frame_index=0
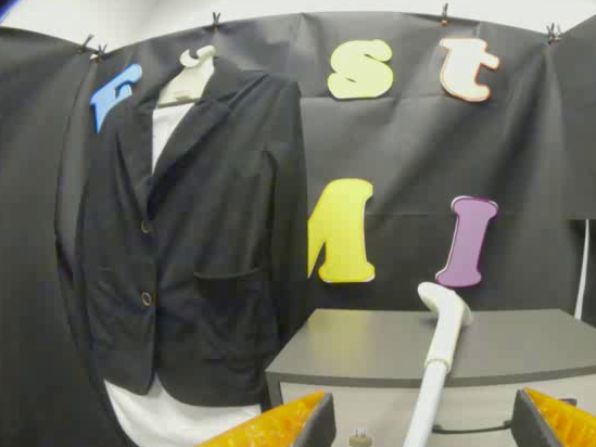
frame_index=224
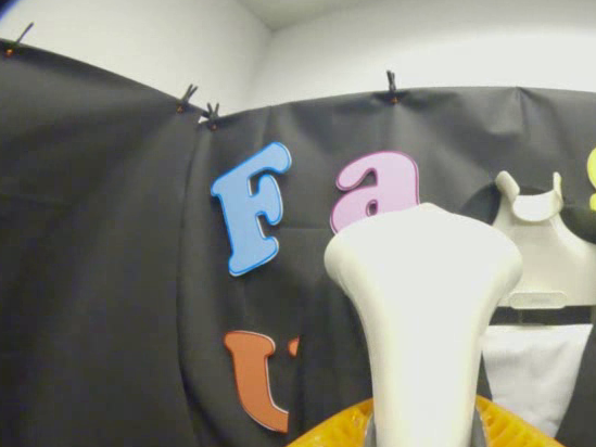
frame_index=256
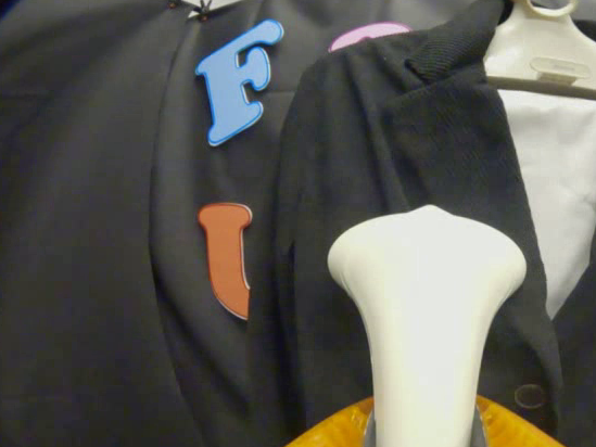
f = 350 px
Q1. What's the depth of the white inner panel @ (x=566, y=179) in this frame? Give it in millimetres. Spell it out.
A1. one hundred sixty-six millimetres

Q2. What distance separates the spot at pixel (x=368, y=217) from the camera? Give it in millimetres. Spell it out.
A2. two hundred eight millimetres

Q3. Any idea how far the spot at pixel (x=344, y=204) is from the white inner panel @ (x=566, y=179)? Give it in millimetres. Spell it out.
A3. one hundred forty-one millimetres

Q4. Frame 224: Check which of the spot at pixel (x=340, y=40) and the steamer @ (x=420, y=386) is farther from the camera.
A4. the spot at pixel (x=340, y=40)

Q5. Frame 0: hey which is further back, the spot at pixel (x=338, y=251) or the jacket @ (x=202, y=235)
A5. the spot at pixel (x=338, y=251)

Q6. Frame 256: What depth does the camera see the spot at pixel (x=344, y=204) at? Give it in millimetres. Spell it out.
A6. two hundred eighteen millimetres

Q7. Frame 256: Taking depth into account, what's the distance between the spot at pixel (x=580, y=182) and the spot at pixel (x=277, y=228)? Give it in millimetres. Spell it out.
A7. two hundred five millimetres

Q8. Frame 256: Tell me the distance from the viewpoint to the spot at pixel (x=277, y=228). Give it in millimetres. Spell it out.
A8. two hundred forty-nine millimetres

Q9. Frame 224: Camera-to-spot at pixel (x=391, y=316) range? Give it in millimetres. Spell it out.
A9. one hundred seventeen millimetres

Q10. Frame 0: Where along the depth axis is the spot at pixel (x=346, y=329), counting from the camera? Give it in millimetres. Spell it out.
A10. five hundred sixty-seven millimetres

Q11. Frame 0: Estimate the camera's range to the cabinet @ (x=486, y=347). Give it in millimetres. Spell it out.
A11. four hundred eighteen millimetres

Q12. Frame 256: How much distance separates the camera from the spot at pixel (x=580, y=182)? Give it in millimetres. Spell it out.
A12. one hundred sixty millimetres

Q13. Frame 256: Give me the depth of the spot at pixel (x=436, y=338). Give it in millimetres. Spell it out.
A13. one hundred seven millimetres

